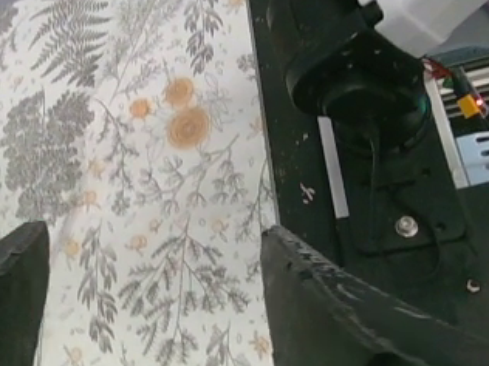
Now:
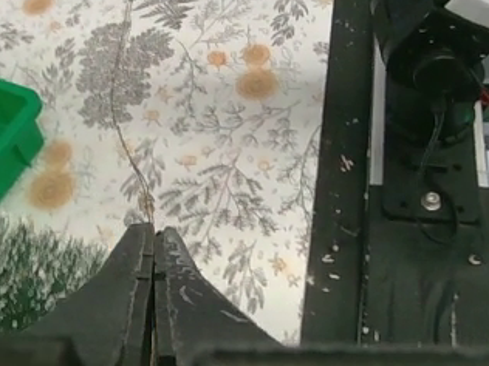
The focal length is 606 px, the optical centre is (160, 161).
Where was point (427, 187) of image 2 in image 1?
[398, 210]
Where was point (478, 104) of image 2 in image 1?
[431, 86]
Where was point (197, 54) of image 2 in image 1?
[118, 110]
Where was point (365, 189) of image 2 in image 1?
[335, 220]
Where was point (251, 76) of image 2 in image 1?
[180, 119]
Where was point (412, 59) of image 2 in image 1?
[322, 87]
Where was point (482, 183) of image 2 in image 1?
[459, 183]
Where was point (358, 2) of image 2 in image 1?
out of view
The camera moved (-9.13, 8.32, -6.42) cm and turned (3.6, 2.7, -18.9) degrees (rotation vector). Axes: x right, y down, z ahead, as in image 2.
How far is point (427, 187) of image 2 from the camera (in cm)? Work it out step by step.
Same point in image 1: (398, 210)
Lens distortion: small
Without the rotation = (398, 210) rotated by (-3.6, -2.7, 18.9) degrees = (334, 316)
Disparity in y = 316 - 187 = 129 px
Pixels from centre = 316 - 161 = 155 px
Depth = (focal length * move down - pixels from centre * move ahead) / disparity = (606 * 8.32 - 155 * (-6.42)) / 129 = (5041.92 - (-995.1)) / 129 = 6037.02 / 129 = 46.8 cm
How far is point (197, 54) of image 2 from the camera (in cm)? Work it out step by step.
Same point in image 1: (118, 110)
Lens distortion: small
Without the rotation = (118, 110) rotated by (-3.6, -2.7, 18.9) degrees = (103, 132)
Disparity in x = 103 - 197 = -94 px
Pixels from centre = 103 - 160 = -57 px
Depth = (focal length * move right - pixels from centre * move ahead) / disparity = (606 * (-9.13) - (-57) * (-6.42)) / (-94) = (-5532.78 - 365.94) / (-94) = -5898.72 / (-94) = 62.8 cm
